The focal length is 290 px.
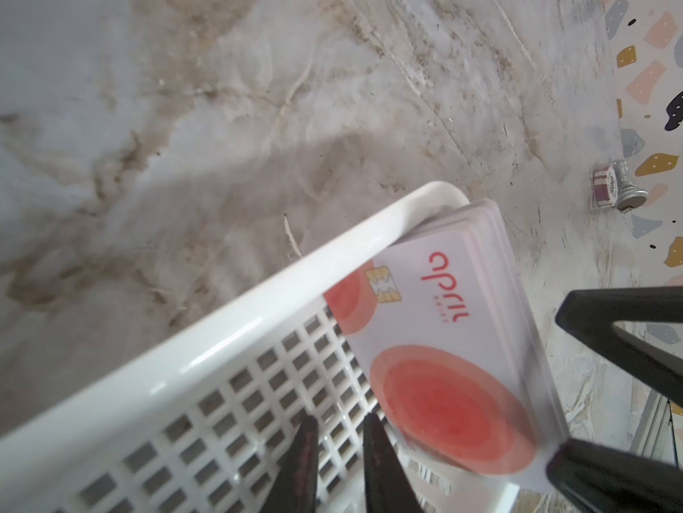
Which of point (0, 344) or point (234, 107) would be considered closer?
point (0, 344)

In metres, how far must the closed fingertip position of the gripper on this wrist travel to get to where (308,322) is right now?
0.04

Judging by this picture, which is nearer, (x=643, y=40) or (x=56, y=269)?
(x=56, y=269)

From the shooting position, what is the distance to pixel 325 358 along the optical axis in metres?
0.10

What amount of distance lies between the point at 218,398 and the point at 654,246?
61.0 centimetres

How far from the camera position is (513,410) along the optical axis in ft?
0.26

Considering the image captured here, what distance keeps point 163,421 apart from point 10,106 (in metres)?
0.08

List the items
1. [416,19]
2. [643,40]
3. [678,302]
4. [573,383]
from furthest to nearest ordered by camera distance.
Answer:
1. [643,40]
2. [573,383]
3. [416,19]
4. [678,302]

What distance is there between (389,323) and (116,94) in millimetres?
98

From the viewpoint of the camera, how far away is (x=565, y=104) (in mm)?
269

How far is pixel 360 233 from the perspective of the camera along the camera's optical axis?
6.9 centimetres

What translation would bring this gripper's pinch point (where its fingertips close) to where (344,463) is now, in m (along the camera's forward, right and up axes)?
(0.014, 0.002, -0.018)

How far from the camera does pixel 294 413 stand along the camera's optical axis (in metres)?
0.10

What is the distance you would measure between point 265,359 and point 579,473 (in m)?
0.09

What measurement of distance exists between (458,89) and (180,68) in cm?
14.8

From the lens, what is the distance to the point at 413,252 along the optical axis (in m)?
0.08

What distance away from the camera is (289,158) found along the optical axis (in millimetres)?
107

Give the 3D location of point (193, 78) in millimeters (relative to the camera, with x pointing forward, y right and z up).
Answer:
(90, -45, 51)

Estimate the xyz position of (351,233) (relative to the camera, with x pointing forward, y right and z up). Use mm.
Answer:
(68, 2, 5)

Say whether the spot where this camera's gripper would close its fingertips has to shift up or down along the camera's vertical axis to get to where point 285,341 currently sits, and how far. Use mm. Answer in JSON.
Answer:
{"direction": "up", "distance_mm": 28}

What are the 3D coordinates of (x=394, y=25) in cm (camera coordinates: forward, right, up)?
(14.5, 2.6, 10.4)

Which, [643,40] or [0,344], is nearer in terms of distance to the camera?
[0,344]

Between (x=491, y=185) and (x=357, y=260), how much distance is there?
0.15m

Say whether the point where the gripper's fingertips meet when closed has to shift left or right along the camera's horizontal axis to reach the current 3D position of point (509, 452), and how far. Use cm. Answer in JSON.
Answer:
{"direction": "right", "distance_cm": 5.2}

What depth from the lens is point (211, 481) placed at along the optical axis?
8.0 cm

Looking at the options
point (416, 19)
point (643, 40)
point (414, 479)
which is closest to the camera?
point (414, 479)

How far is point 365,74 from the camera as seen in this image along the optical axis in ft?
0.43
